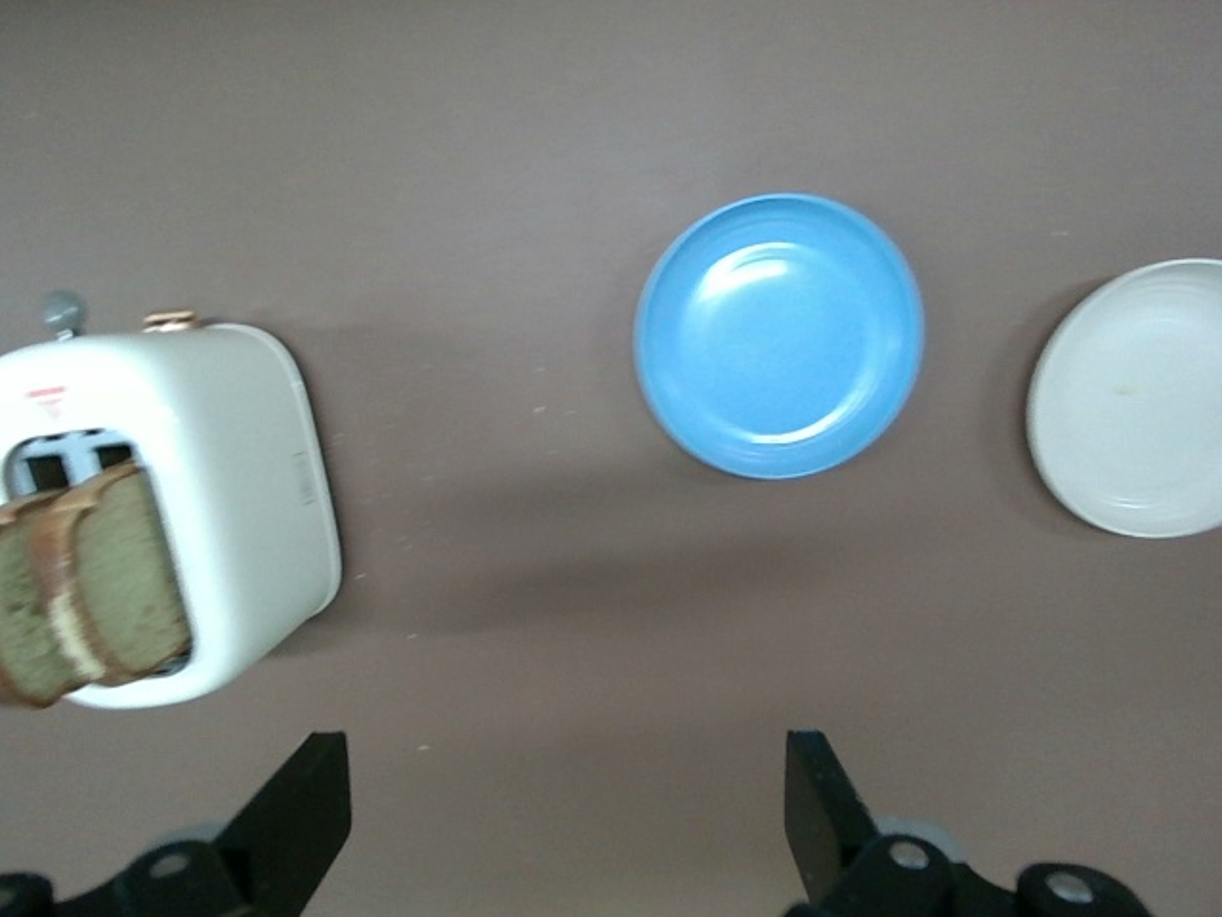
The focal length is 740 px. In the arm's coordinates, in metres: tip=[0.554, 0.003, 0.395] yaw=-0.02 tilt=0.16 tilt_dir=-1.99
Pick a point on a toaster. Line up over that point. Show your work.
Toaster: pixel (249, 480)
Going straight down, the gripper lands at: (637, 422)
Gap right in the image ≈ -0.240 m
Gap up in the image ≈ -0.014 m
Image right, in the arm's axes = (cos(yaw), sin(yaw)) = (cos(-0.02), sin(-0.02)) = (1.000, -0.020)
Image up, in the arm's axes = (-sin(yaw), cos(yaw)) = (0.020, 1.000)
Move = gap right × image right + gap up × image up = -0.240 × (1.000, -0.020) + (-0.014) × (0.020, 1.000) = (-0.240, -0.009) m
Target = tip + move = (0.554, 0.003) + (-0.240, -0.009) = (0.314, -0.006) m
Distance to move = √((-0.240)² + (-0.009)²) = 0.240 m
Lined up before moving (within 0.02 m)? 0.240 ≥ 0.02, so no
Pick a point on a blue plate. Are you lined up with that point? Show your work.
Blue plate: pixel (779, 337)
Going straight down, the gripper lands at: (637, 422)
Gap right in the image ≈ 0.104 m
Gap up in the image ≈ 0.063 m
Image right, in the arm's axes = (cos(yaw), sin(yaw)) = (cos(-0.02), sin(-0.02)) = (1.000, -0.020)
Image up, in the arm's axes = (-sin(yaw), cos(yaw)) = (0.020, 1.000)
Move = gap right × image right + gap up × image up = 0.104 × (1.000, -0.020) + 0.063 × (0.020, 1.000) = (0.105, 0.061) m
Target = tip + move = (0.554, 0.003) + (0.105, 0.061) = (0.659, 0.064) m
Distance to move = √(0.105² + 0.061²) = 0.121 m
Lined up (within 0.02 m)? 0.121 ≥ 0.02, so no
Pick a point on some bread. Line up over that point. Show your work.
Bread: pixel (98, 591)
Going straight down, the gripper lands at: (637, 422)
Gap right in the image ≈ -0.268 m
Gap up in the image ≈ -0.046 m
Image right, in the arm's axes = (cos(yaw), sin(yaw)) = (cos(-0.02), sin(-0.02)) = (1.000, -0.020)
Image up, in the arm's axes = (-sin(yaw), cos(yaw)) = (0.020, 1.000)
Move = gap right × image right + gap up × image up = -0.268 × (1.000, -0.020) + (-0.046) × (0.020, 1.000) = (-0.269, -0.041) m
Target = tip + move = (0.554, 0.003) + (-0.269, -0.041) = (0.285, -0.038) m
Distance to move = √((-0.269)² + (-0.041)²) = 0.272 m
Lined up before moving (within 0.02 m)? 0.272 ≥ 0.02, so no
